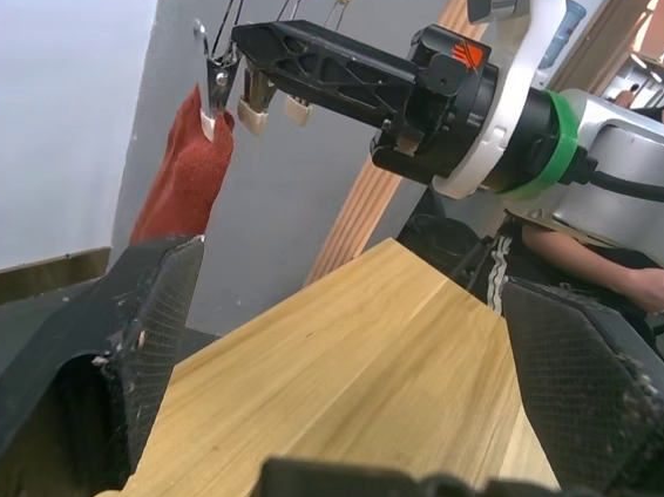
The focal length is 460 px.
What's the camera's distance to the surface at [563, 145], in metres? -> Depth: 0.187 m.
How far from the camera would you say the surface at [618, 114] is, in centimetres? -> That's 19.9 cm.
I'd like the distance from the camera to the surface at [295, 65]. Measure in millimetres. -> That's 170 mm.
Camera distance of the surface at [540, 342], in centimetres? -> Roughly 9.1 cm from the viewpoint.
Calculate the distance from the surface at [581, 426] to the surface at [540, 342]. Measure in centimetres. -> Roughly 1.8 cm.
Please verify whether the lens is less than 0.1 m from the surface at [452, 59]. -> No.
